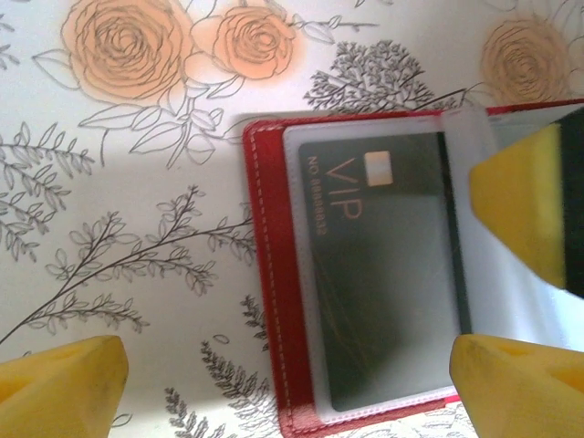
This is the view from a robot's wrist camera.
The off-center distance of the black credit card located at (382, 274) from the gripper centerline is 26 mm right.
The image puts the black credit card located at (382, 274) at a depth of 115 mm.
The up/down offset of the black credit card located at (382, 274) from the tool axis, in the gripper frame, is 6 mm up.
